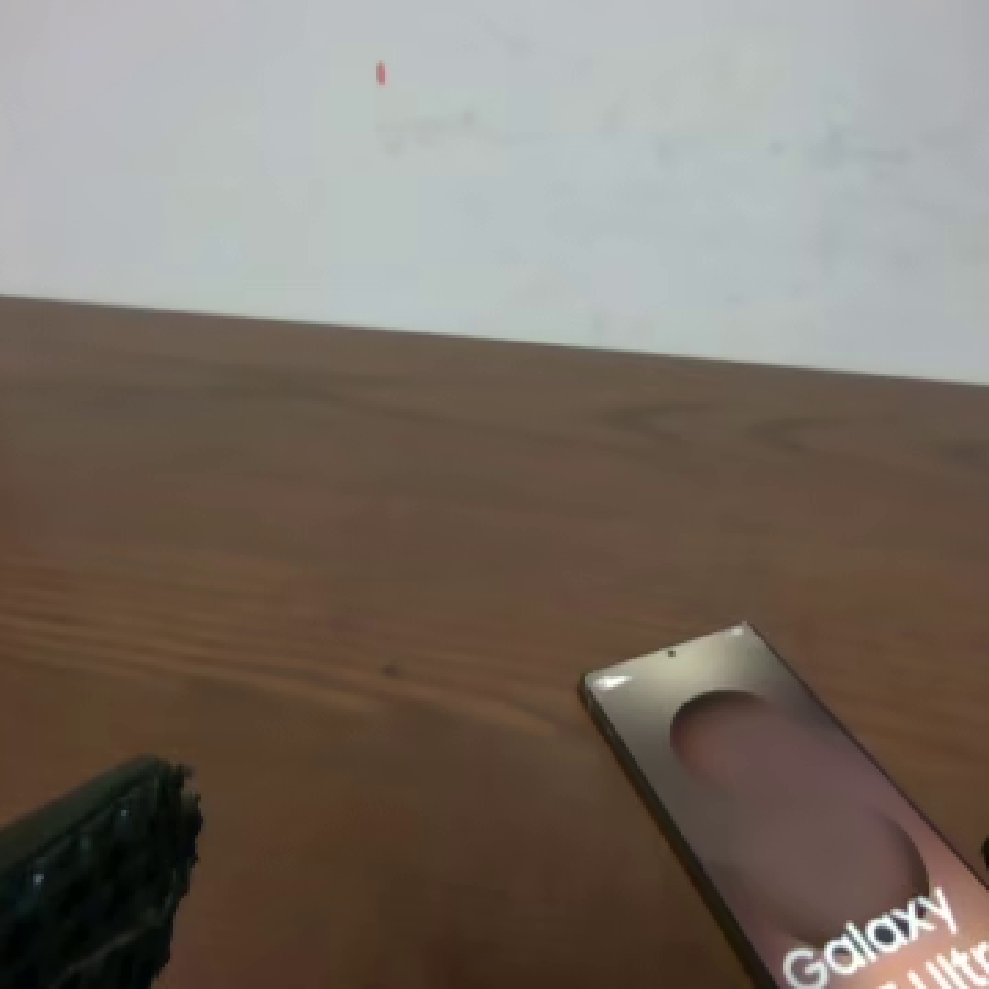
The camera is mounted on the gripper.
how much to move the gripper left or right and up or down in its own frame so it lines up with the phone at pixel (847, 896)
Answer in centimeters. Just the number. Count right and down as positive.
[+7.3, +15.0]
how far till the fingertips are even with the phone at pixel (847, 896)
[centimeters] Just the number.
11.3
